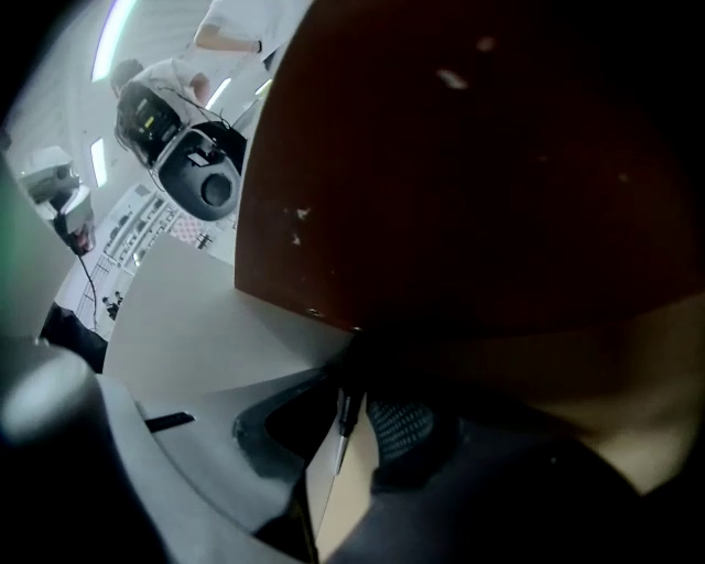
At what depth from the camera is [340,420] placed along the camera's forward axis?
102mm

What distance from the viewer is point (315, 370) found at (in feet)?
0.33

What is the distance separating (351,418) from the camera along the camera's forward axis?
0.332 feet

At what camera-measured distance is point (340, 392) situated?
0.338 ft

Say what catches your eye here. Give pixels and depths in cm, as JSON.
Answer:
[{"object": "screwdriver", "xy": [344, 424], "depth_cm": 10.2}]
